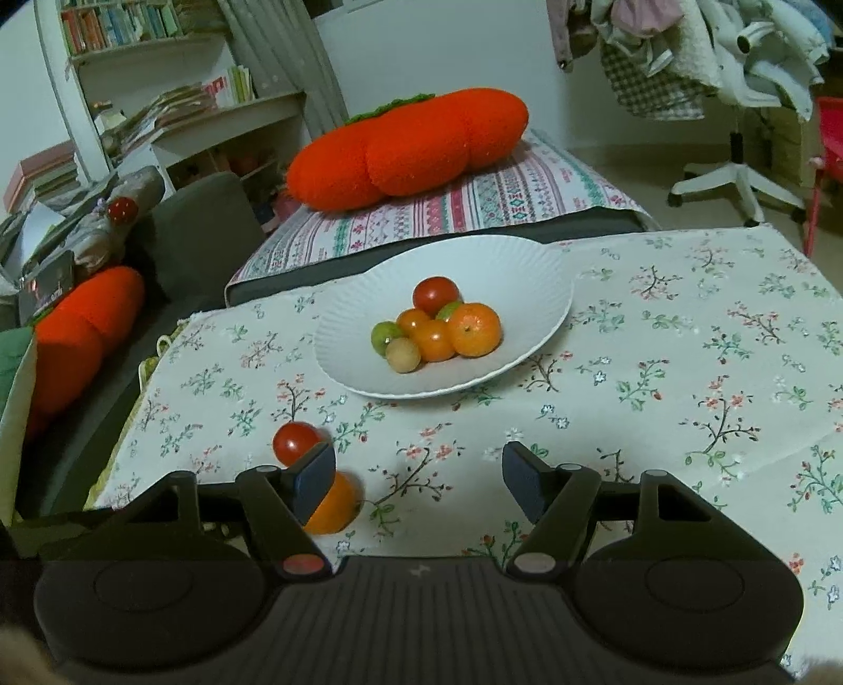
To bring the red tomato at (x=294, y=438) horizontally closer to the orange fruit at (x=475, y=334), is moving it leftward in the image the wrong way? yes
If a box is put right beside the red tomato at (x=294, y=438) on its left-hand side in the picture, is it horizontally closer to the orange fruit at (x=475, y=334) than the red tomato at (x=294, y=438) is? no
